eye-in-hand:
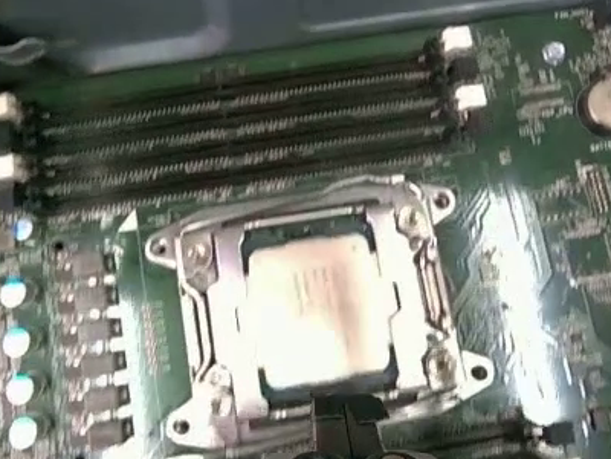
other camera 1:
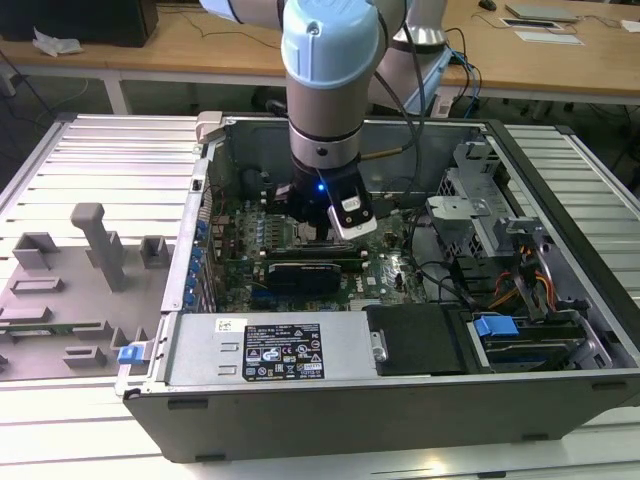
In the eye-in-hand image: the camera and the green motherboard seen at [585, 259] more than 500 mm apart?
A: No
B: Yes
A
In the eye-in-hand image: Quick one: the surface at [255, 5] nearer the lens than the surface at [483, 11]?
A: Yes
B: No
A
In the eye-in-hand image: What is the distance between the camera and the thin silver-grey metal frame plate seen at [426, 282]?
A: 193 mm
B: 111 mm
A
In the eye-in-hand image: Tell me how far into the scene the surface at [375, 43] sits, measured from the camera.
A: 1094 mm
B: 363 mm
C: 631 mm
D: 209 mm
D
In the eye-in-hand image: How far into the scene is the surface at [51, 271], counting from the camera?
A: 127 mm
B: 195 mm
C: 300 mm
B
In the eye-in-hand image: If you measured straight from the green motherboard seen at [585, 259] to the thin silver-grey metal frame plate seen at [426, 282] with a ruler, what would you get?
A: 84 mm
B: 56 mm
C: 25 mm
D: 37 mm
B
